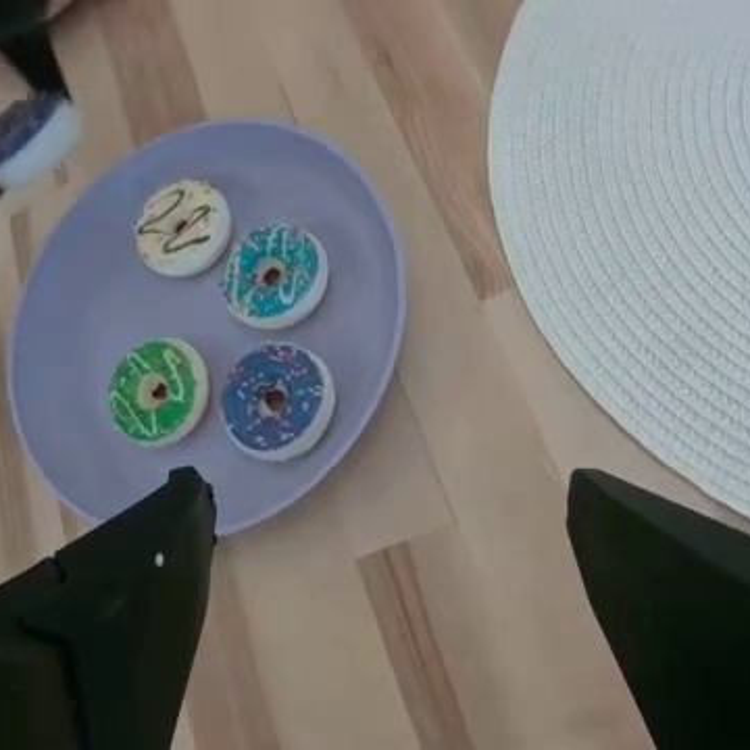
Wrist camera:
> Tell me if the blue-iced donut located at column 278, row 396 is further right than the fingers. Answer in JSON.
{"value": false}
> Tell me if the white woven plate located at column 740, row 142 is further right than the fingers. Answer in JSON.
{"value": true}
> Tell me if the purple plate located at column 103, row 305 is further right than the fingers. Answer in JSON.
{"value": false}
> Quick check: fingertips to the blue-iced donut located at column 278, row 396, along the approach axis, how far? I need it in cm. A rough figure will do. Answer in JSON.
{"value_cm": 17}
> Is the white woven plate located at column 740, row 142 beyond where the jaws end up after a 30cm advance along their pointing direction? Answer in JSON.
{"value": false}
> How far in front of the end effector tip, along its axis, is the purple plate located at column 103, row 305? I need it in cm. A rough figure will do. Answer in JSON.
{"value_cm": 23}
